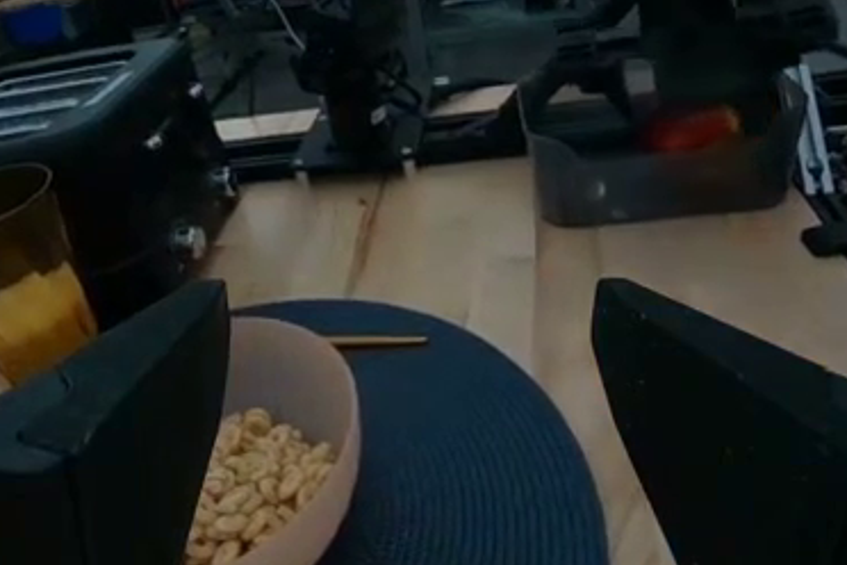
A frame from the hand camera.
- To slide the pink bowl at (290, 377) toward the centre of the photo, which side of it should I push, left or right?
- left
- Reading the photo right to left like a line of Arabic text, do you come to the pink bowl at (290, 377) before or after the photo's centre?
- after
